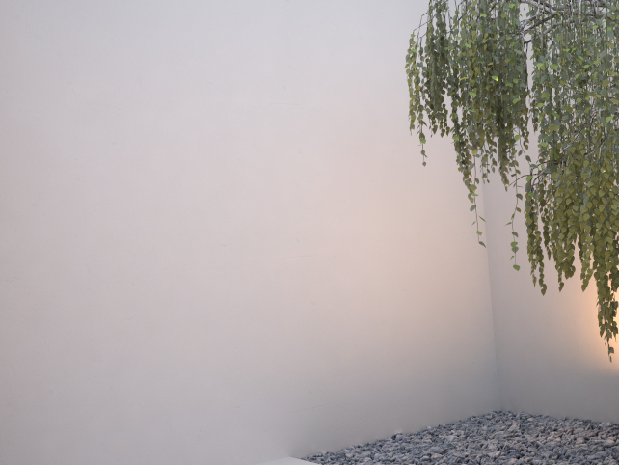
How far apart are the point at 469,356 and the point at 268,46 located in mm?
2270

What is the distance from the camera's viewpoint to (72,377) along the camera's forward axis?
4469 mm

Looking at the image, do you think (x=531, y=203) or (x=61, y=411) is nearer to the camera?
(x=531, y=203)

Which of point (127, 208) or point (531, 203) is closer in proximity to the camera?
point (531, 203)

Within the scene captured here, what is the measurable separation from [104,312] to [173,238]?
1.58 feet

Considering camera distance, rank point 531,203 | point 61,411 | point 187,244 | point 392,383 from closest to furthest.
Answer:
point 531,203
point 61,411
point 187,244
point 392,383

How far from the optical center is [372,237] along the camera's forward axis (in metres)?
5.18

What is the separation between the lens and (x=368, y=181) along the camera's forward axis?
5.21 meters

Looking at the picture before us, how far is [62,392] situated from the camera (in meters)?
4.45

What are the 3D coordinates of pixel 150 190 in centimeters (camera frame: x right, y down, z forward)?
(-76, -20, 470)

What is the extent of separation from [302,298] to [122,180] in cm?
110

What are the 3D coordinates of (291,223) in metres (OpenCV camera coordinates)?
(-0.09, -0.05, 4.98)

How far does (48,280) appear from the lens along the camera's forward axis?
4478 millimetres

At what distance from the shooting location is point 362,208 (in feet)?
17.0

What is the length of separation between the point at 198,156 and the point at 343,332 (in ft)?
4.15

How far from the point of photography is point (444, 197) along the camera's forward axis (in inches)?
214

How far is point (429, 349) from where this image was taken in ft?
17.3

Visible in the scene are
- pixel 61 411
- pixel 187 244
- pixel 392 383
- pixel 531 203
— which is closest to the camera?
pixel 531 203

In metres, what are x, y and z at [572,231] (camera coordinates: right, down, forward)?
(0.78, -0.01, 2.45)

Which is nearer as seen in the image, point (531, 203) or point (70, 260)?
point (531, 203)

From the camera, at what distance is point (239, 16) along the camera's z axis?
4.98 metres

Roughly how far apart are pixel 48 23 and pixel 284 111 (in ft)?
3.81

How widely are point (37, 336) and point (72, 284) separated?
28 cm
